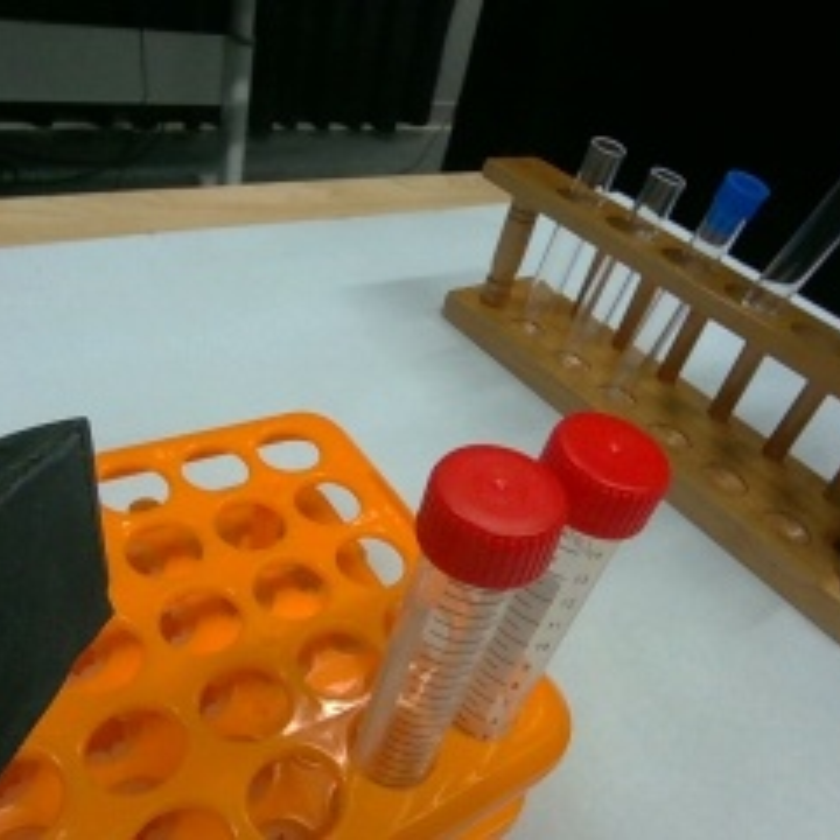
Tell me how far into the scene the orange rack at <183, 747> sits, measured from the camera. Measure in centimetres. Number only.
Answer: 15
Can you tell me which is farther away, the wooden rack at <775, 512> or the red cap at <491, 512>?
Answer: wooden rack
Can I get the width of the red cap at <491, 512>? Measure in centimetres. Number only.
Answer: 2
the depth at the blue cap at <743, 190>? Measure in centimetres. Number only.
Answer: 27
